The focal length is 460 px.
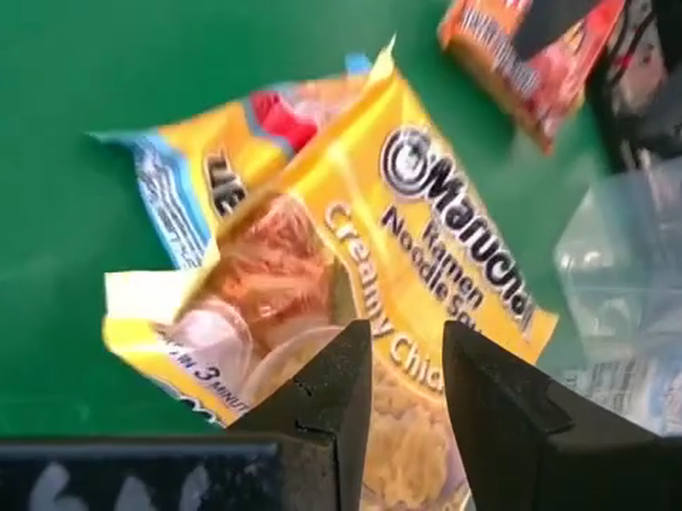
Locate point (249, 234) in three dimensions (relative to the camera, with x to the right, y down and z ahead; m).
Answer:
(-0.022, -0.005, 0.113)

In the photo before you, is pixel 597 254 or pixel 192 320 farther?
pixel 597 254

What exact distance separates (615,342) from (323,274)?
329 mm

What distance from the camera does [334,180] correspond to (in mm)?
124

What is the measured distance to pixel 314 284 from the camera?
0.387 feet

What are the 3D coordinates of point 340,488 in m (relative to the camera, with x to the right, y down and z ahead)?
(0.000, 0.033, 0.064)

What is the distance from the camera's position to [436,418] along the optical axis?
0.143 meters

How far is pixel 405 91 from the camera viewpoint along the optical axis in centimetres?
14.0

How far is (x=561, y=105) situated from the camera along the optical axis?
0.992 ft

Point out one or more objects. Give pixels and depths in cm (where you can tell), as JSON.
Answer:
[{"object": "pink band", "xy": [280, 119]}, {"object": "yellow Maruchan packet", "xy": [436, 233], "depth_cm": 14.6}]

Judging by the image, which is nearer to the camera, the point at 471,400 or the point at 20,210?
the point at 471,400

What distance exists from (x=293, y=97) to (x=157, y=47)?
4.7 centimetres

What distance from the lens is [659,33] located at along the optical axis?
16.37 inches

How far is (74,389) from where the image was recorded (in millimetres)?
131

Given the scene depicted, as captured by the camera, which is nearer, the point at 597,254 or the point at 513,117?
the point at 513,117

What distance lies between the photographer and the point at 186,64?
0.164 m

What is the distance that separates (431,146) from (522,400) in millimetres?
96

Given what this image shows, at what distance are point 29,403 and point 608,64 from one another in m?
0.531
